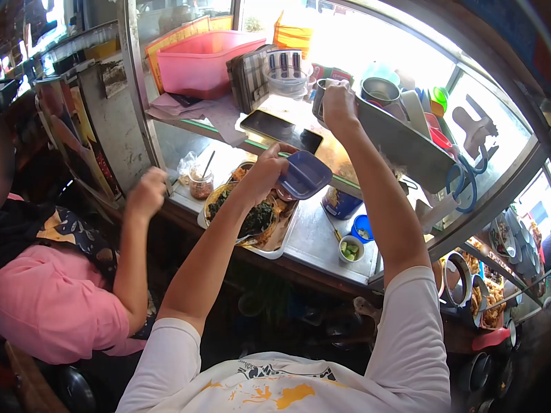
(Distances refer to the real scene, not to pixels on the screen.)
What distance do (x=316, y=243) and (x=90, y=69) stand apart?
88.0 centimetres

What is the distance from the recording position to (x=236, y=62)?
1.141 ft

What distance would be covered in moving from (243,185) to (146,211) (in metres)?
0.26

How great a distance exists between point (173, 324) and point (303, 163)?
327mm

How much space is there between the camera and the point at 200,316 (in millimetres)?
281

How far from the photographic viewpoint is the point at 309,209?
0.75m

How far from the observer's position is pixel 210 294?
29.9 centimetres

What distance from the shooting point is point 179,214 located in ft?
2.47

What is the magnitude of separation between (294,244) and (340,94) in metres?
0.47

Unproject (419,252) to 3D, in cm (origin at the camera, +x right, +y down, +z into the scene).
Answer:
(19.6, 6.3, 23.3)

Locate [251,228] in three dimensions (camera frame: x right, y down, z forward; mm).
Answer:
(-70, 63, 611)

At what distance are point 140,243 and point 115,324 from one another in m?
0.18

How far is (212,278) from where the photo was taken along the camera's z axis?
296mm

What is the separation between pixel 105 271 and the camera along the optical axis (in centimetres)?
34.5

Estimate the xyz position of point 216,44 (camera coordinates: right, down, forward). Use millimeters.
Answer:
(-183, -530, 522)

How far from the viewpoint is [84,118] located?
0.37 m

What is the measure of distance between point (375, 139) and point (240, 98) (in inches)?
11.58

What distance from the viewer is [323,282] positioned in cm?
64.6
